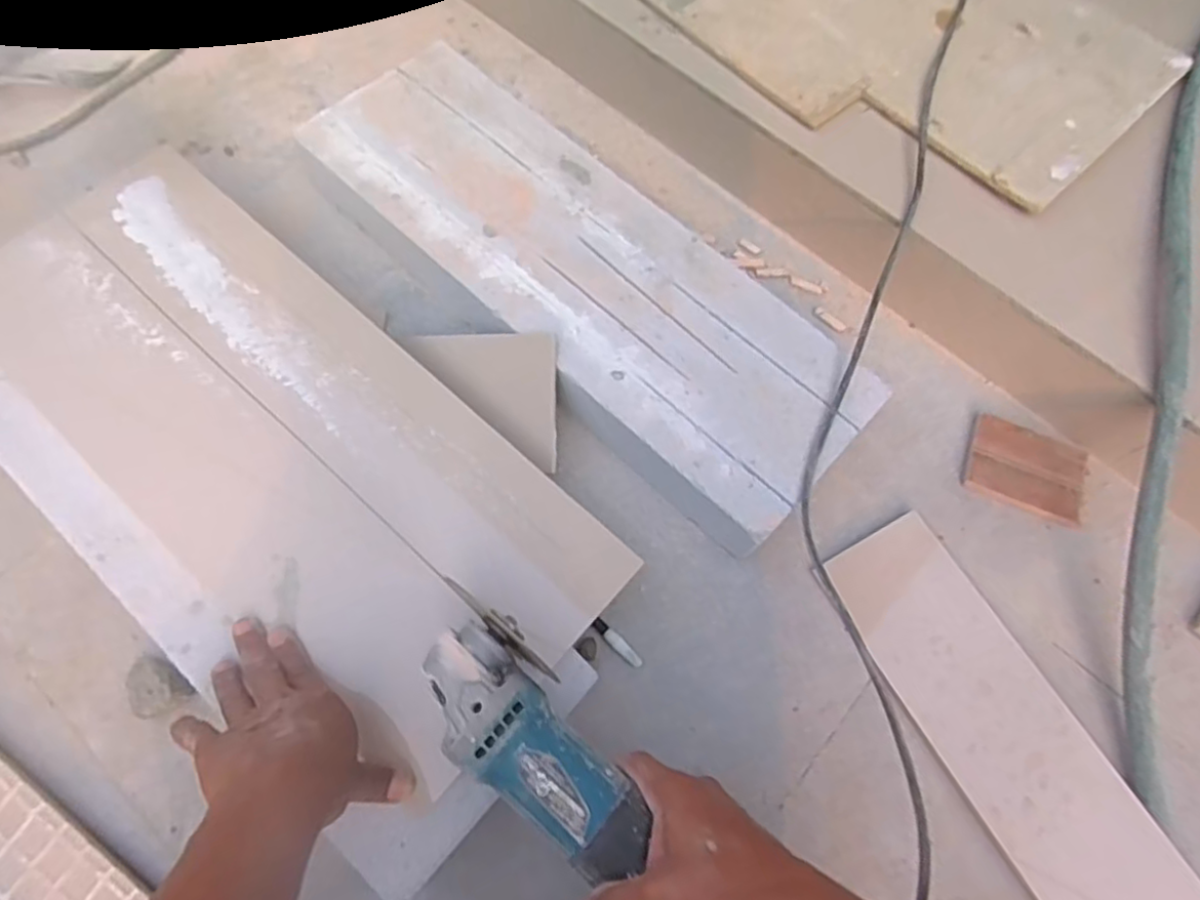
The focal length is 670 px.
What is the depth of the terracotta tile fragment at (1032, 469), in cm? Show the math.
Edges: (966, 448), (1083, 492)
True size ≈ 11.9 cm
Size in the image = √((1083 - 966)² + (492 - 448)²) = 125 px
Depth = focal length × true size / size in the image = 670 × 11.9 / 125 = 63.8 cm
